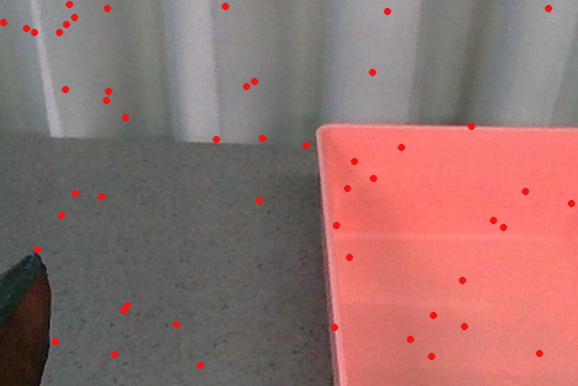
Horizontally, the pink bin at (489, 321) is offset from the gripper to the right.
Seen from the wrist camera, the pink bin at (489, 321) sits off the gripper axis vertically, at 11.7 in down.
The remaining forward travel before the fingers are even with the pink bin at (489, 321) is 10.9 in.
